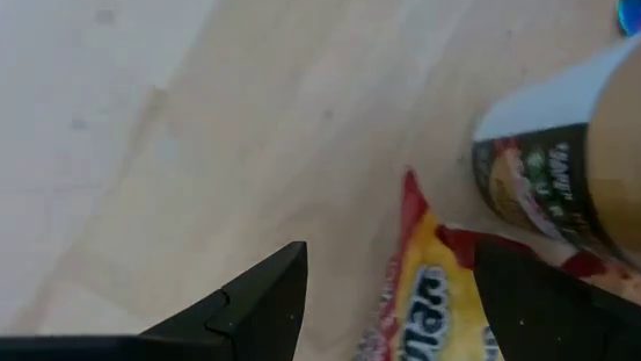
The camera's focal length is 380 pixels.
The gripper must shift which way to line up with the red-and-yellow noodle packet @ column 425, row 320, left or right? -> Right.
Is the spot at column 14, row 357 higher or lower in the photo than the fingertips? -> In the photo, the spot at column 14, row 357 appears lower than the fingertips.
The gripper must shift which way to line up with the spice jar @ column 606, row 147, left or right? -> Right.
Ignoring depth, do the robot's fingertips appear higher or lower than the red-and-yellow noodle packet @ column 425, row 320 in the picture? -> The robot's fingertips are higher in the picture.
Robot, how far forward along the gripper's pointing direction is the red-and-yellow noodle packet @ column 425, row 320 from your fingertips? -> About 1 centimeter.
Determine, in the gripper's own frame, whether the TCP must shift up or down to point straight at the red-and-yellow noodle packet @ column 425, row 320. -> Move the gripper down.
